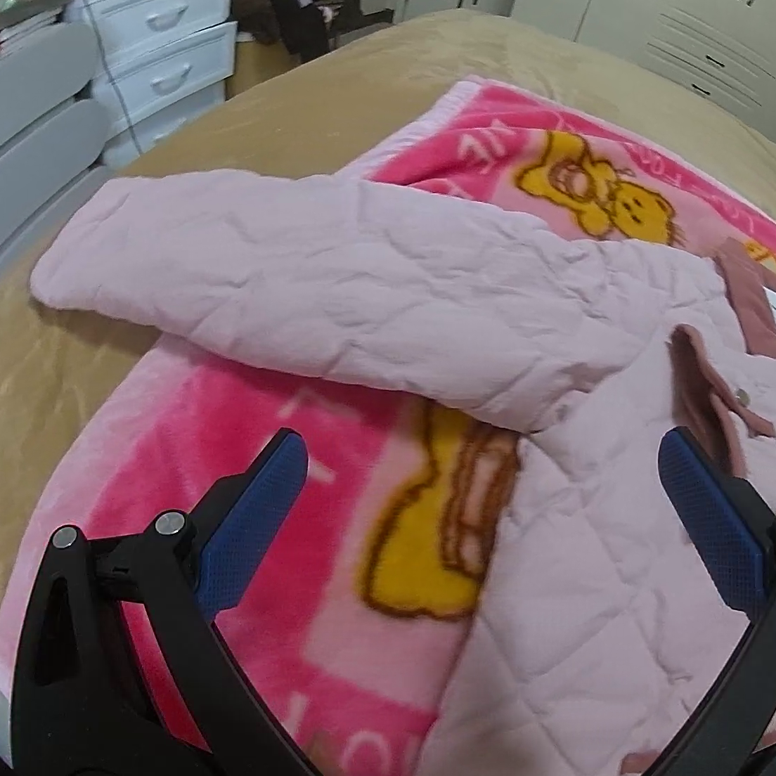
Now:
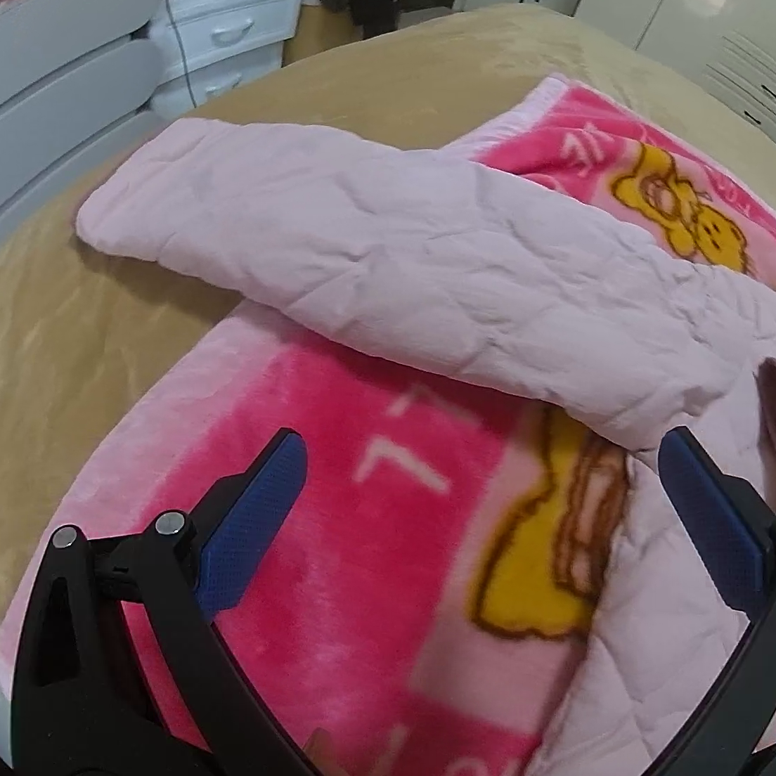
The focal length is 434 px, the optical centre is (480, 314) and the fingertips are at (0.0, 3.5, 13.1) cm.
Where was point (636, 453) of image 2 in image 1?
[529, 435]
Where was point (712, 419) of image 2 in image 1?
[606, 393]
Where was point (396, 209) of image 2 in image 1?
[277, 236]
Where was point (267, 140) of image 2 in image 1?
[176, 190]
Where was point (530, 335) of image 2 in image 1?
[391, 332]
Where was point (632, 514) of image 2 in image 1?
[516, 495]
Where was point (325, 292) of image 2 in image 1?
[216, 318]
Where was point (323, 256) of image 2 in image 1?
[214, 287]
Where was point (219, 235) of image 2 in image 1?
[134, 281]
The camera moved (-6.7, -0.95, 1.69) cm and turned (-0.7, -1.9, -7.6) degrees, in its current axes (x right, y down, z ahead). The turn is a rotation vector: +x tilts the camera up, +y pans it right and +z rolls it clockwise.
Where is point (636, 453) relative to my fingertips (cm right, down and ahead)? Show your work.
Same point in image 1: (529, 435)
Lens distortion: too large to triangulate
Depth ≈ 24.0 cm
Right of the camera ≈ 9.4 cm
Down from the camera ≈ 8.3 cm
From the fingertips = (right, down, depth) - fingertips = (9.4, 8.3, 24.0) - (0.0, 3.5, 13.1) = (9.4, 4.8, 10.9) cm
Between the fingers? no
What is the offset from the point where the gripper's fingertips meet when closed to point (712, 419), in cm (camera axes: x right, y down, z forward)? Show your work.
Same point in image 1: (606, 393)
Lens distortion: too large to triangulate
Depth ≈ 24.3 cm
Right of the camera ≈ 14.8 cm
Down from the camera ≈ 6.7 cm
From the fingertips = (right, down, depth) - fingertips = (14.8, 6.7, 24.3) - (0.0, 3.5, 13.1) = (14.8, 3.2, 11.2) cm
Between the fingers? no
